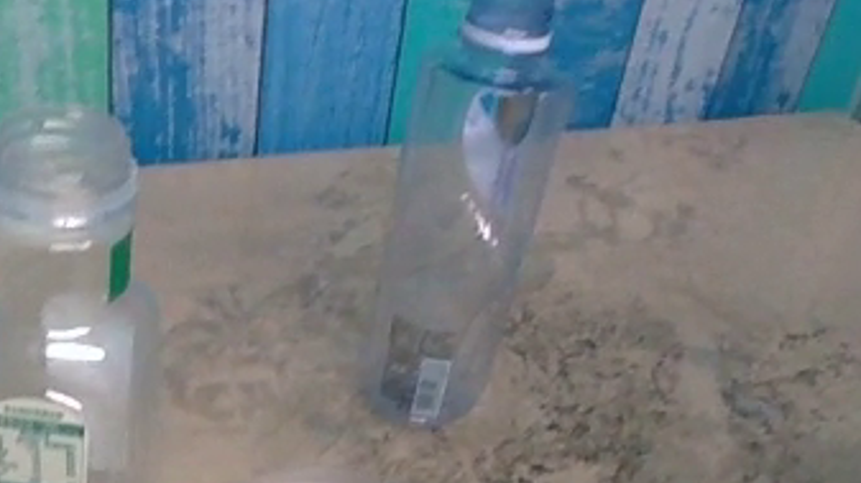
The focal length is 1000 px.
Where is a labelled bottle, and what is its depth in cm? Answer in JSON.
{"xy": [489, 98], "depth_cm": 34.4}
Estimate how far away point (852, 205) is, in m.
0.666
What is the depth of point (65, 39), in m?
0.565
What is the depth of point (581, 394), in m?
0.461
